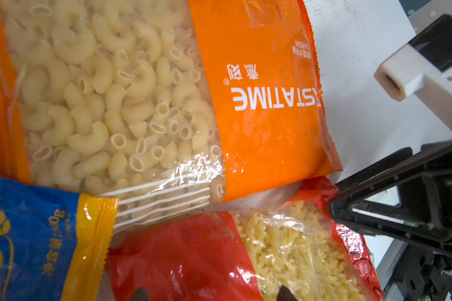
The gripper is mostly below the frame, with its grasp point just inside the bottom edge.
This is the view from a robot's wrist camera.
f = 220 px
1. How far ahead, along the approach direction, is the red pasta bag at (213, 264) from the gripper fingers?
2.3 cm.
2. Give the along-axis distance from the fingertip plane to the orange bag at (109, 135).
6.1 cm.
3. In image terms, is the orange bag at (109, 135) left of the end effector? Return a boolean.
True
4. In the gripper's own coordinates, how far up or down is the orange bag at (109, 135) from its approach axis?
Up by 4.9 cm.
